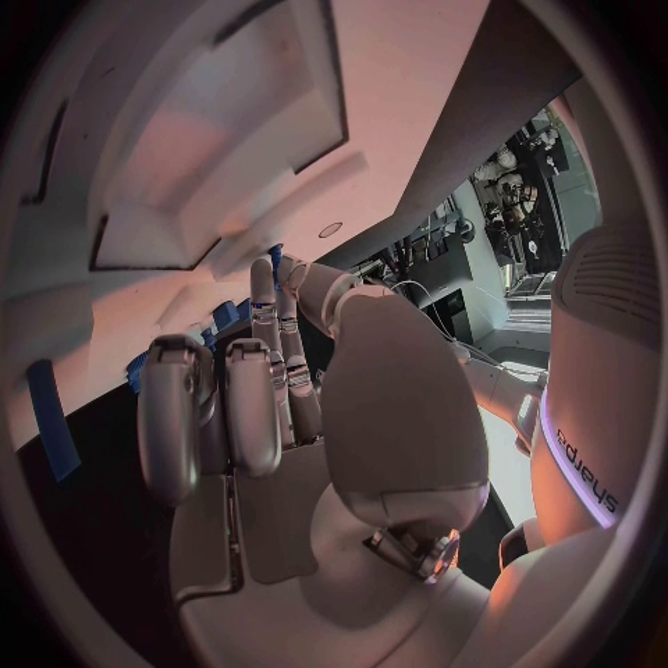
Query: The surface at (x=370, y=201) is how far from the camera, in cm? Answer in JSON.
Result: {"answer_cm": 14}
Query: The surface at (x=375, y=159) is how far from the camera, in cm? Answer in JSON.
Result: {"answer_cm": 9}
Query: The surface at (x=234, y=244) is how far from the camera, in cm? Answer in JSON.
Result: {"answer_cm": 10}
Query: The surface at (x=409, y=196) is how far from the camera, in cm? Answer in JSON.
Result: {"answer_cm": 21}
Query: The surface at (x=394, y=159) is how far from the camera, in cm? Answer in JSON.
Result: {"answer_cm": 10}
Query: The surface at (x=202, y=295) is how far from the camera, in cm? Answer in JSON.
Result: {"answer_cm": 12}
